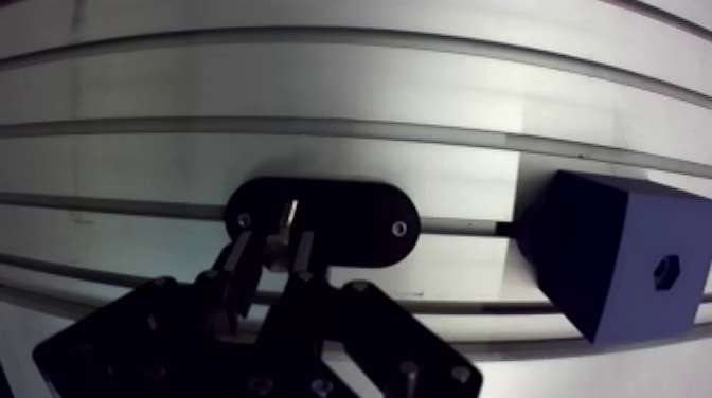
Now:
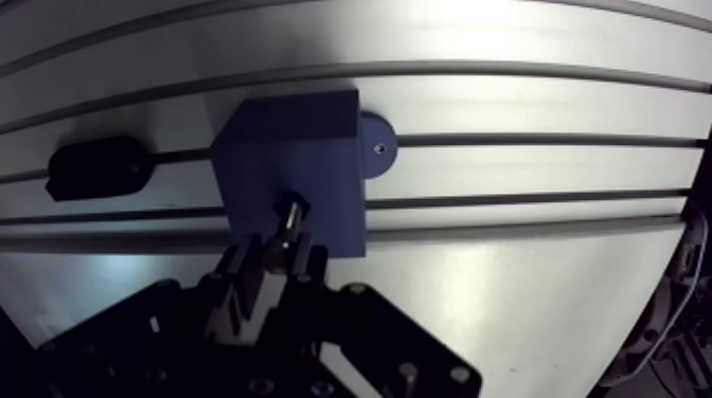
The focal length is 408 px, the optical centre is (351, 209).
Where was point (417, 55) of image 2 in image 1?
[688, 156]
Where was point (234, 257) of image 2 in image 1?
on the gripper
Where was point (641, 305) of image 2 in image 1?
out of view
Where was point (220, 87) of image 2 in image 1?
[535, 151]
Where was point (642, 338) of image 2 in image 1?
out of view
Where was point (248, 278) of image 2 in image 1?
on the gripper
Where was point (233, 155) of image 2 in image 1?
[647, 205]
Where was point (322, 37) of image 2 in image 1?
[635, 123]
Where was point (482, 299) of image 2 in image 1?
out of view
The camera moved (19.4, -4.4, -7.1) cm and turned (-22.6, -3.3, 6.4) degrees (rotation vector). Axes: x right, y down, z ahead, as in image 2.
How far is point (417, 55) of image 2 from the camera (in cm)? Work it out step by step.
Same point in image 1: (688, 156)
Lens distortion: too large to triangulate
Depth by eye ≈ 22.9 cm
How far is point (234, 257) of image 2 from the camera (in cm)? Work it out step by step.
Same point in image 1: it moves with the camera, so can't triangulate
Depth by eye ≈ 15.3 cm
